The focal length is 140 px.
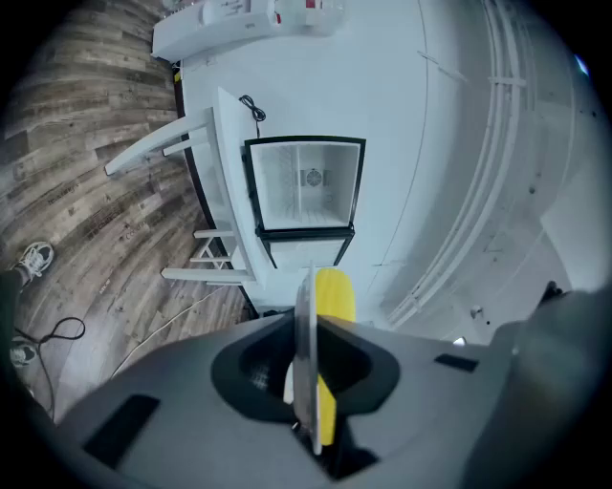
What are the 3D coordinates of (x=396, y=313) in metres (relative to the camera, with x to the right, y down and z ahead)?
(1.788, 1.363, 2.409)

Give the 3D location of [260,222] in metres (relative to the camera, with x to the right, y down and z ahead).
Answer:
(-0.209, -0.106, 0.650)

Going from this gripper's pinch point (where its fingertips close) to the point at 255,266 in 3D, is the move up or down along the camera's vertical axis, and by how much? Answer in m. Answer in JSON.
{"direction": "down", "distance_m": 0.051}

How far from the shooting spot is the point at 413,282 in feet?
7.366

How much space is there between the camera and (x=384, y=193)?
4.217 ft

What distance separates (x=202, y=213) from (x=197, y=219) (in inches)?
3.67

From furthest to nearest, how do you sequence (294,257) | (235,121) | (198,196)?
(198,196) → (294,257) → (235,121)

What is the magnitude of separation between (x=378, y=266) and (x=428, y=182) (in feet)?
4.207

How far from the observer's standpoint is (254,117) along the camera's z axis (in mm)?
555

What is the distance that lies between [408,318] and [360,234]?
2058mm

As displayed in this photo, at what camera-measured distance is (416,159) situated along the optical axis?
106.5 cm

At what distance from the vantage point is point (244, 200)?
0.530 m

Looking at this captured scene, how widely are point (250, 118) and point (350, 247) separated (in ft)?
5.087

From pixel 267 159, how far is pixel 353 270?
1.771 m

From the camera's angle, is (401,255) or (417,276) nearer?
(401,255)

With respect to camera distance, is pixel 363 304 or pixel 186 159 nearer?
pixel 186 159

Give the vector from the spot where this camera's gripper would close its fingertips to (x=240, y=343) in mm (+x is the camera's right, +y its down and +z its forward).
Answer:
(-40, -4, -50)

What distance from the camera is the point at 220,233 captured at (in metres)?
1.102

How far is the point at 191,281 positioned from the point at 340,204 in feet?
4.189

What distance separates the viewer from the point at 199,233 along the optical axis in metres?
1.081

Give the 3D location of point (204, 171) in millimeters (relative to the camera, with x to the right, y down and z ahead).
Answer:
(-853, -620, 990)

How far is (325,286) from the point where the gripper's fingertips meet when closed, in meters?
0.038

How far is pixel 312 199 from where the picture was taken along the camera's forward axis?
80.9cm

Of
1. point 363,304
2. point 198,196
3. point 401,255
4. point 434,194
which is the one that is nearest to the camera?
point 198,196

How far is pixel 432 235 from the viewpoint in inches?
65.52

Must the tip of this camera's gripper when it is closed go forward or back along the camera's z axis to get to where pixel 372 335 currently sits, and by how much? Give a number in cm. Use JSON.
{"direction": "back", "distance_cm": 4.3}

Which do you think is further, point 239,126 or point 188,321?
point 188,321
